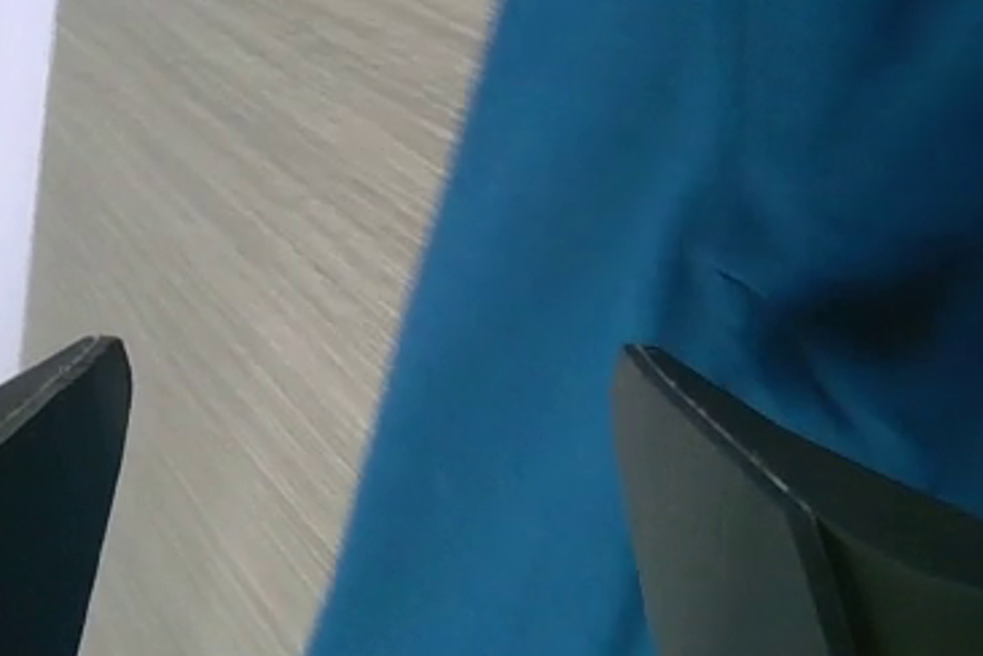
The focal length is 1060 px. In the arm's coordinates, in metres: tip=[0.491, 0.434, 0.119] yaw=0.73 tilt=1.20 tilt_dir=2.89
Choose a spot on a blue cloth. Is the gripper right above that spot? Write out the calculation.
Blue cloth: pixel (809, 130)
Where the gripper would land: (714, 339)
Gap right in the image ≈ 0.021 m
Gap up in the image ≈ 0.037 m
Image right, in the arm's axes = (cos(yaw), sin(yaw)) = (cos(0.73), sin(0.73)) = (0.745, 0.667)
Image up, in the arm's axes = (-sin(yaw), cos(yaw)) = (-0.667, 0.745)
Move = gap right × image right + gap up × image up = 0.021 × (0.745, 0.667) + 0.037 × (-0.667, 0.745) = (-0.009, 0.042) m
Target = tip + move = (0.491, 0.434) + (-0.009, 0.042) = (0.482, 0.476) m
Distance to move = √((-0.009)² + 0.042²) = 0.043 m
Lined up (within 0.02 m)? 0.043 ≥ 0.02, so no
